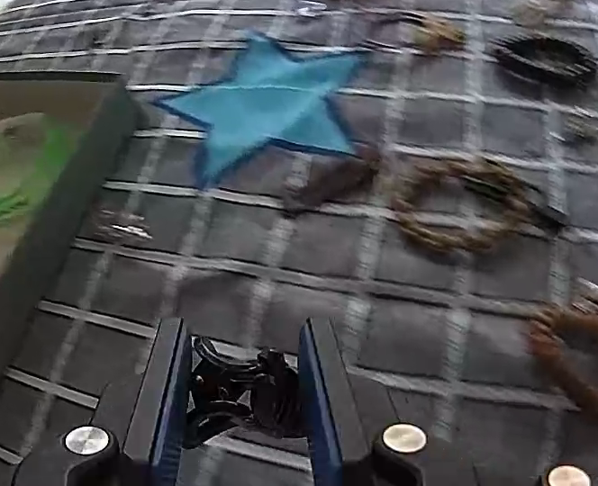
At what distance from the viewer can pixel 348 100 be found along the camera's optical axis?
0.967 ft

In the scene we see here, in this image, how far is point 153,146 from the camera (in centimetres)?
30.4

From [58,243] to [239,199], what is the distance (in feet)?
0.313

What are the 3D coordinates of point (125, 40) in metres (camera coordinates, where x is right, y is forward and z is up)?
(-0.125, 0.370, 0.147)

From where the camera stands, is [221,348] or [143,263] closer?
[221,348]

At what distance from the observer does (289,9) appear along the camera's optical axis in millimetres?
353

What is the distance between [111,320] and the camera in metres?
0.247

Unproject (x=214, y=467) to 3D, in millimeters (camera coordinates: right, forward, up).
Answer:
(-31, 203, -89)

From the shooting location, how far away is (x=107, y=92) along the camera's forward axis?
0.298 metres

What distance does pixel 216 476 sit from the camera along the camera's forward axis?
0.661 ft

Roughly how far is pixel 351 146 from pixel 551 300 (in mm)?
125

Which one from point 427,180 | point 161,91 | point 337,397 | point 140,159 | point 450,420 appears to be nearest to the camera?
point 337,397

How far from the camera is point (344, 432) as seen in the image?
78 mm

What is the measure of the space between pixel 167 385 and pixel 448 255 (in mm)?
171

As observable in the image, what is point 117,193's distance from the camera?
0.948ft

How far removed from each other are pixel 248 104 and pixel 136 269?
4.51 inches

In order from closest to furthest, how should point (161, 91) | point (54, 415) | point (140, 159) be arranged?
1. point (54, 415)
2. point (140, 159)
3. point (161, 91)

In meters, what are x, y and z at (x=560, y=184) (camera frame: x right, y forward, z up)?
(0.126, 0.243, 0.026)

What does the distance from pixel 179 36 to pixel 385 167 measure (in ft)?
0.612

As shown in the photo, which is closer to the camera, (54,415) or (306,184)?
(54,415)

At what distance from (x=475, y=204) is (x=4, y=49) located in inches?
15.64

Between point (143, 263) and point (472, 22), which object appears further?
point (472, 22)

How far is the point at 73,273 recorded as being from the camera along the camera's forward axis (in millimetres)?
265
